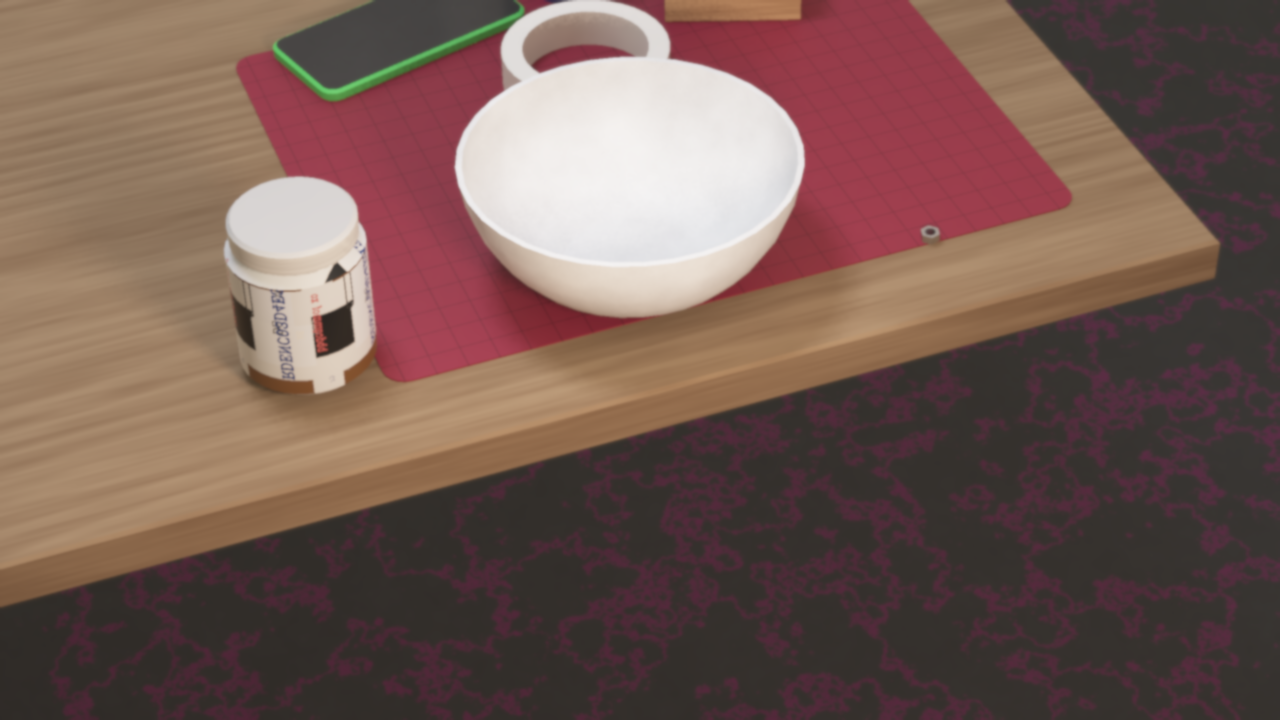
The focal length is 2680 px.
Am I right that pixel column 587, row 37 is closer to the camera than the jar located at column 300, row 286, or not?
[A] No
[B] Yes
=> [A] No
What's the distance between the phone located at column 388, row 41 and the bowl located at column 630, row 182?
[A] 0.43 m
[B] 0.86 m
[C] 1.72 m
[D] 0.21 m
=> [D] 0.21 m
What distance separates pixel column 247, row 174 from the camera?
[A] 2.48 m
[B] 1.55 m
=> [B] 1.55 m
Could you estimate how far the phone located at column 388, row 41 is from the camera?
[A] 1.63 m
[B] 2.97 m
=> [A] 1.63 m
